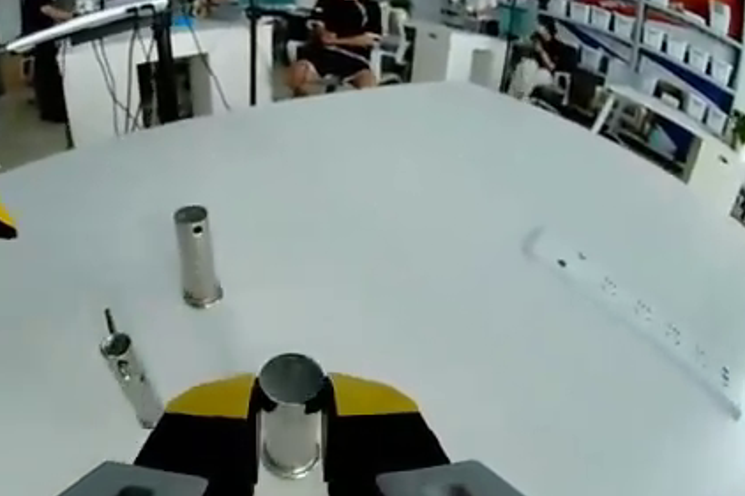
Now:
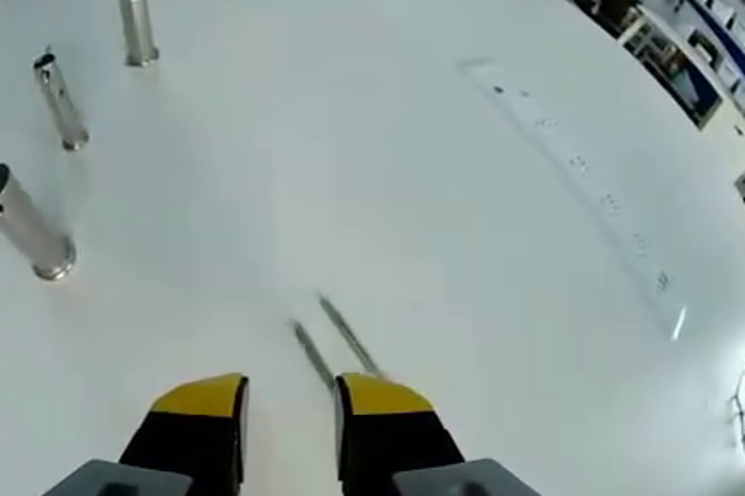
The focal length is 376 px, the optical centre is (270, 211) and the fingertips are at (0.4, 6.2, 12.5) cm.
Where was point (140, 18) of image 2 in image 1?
[203, 255]
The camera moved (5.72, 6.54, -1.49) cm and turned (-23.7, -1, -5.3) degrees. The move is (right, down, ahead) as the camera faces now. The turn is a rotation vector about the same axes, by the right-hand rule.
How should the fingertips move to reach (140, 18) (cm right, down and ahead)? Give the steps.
Same point in image 1: (203, 255)
Lens distortion: too large to triangulate
Depth ≈ 22.6 cm
Right of the camera ≈ -9.1 cm
Down from the camera ≈ -13.4 cm
Offset = (right, down, depth) - fingertips = (-9.1, -13.4, 22.6) - (0.4, 6.2, 12.5) = (-9.5, -19.6, 10.1) cm
Would the fingertips close on that exact spot? no
